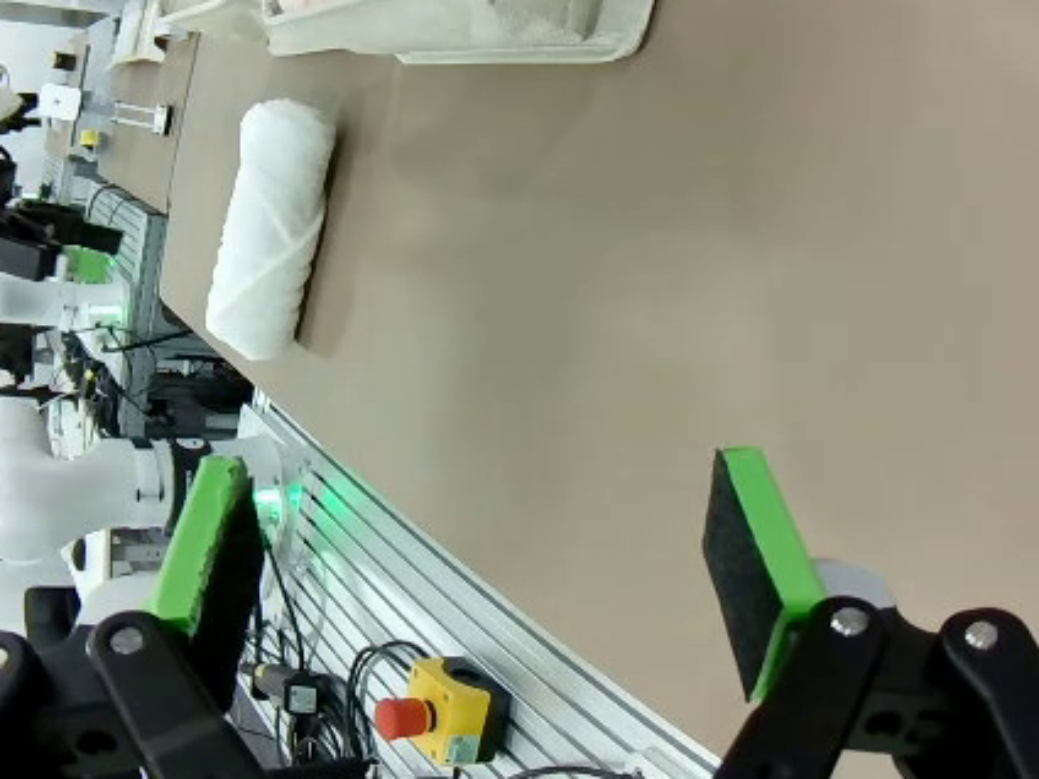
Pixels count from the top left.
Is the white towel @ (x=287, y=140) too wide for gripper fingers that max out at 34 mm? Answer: Yes
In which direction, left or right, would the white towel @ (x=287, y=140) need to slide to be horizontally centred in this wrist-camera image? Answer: right
